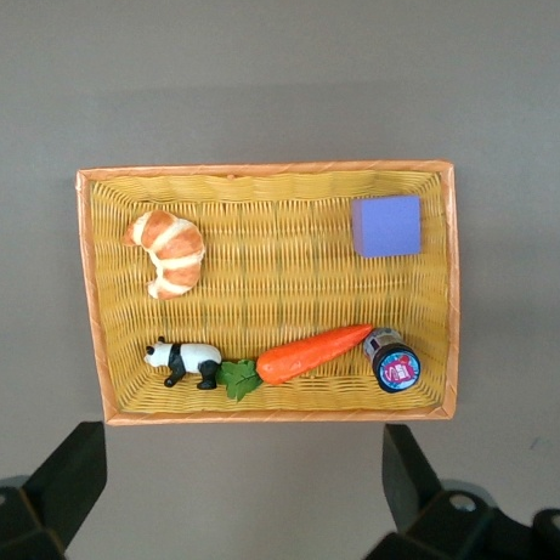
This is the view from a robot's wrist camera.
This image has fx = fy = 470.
In camera coordinates, the panda toy at (192, 358) has a depth of 0.547m.
To point right at the basket at (284, 280), the image-frame shift for the gripper is up.
Measured along the approach axis, the fingertips are short of the basket at (284, 280) by 0.403m.
The distance separating the carrot at (295, 358) from the fingertips is 0.383m.
Seen from the wrist camera, the panda toy at (192, 358) is offset from the fingertips by 0.084m left.
